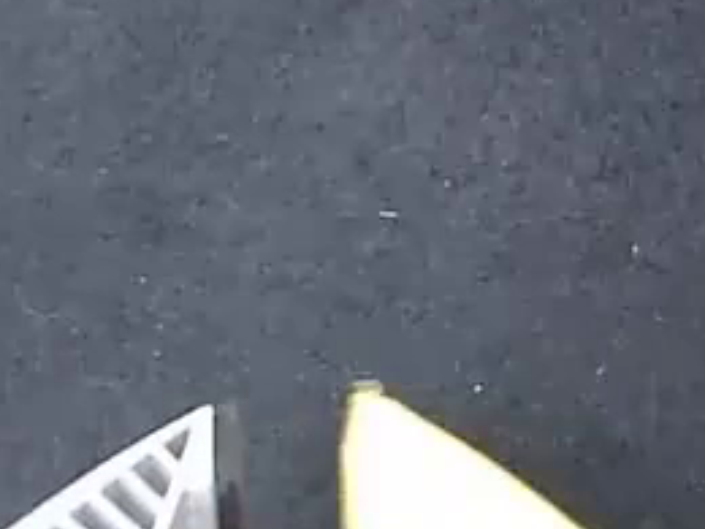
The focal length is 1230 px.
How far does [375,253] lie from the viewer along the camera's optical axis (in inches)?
6.28

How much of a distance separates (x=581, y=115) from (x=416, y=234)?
29 mm

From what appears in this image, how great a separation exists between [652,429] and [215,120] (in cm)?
6.9

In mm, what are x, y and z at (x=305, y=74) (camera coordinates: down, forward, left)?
(-25, 163, 6)

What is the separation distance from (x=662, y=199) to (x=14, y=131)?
8.6 cm

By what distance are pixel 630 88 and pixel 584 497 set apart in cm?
5.5

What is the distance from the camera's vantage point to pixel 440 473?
0.395 ft

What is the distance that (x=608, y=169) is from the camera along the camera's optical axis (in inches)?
6.55

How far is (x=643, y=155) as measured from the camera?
0.168 meters

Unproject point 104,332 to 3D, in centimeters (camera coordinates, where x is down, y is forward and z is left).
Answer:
(0.8, 15.3, 3.1)

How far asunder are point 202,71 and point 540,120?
4.6 centimetres

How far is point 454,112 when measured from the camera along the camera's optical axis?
0.165m

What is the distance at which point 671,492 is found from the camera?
159 mm

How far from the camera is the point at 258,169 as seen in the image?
0.160 m

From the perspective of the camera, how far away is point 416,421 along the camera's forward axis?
0.134m

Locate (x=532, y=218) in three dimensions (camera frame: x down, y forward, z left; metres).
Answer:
(-0.006, 0.163, -0.024)

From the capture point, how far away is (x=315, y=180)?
6.31 inches
